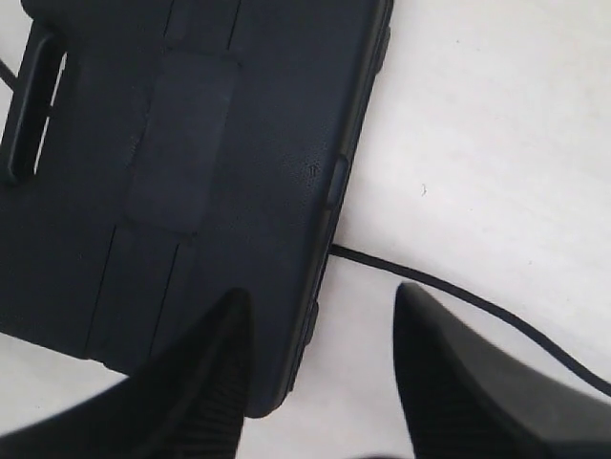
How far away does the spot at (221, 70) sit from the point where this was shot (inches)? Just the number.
9.5
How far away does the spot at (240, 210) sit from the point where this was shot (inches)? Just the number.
9.2
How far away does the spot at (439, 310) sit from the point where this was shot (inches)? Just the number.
3.9
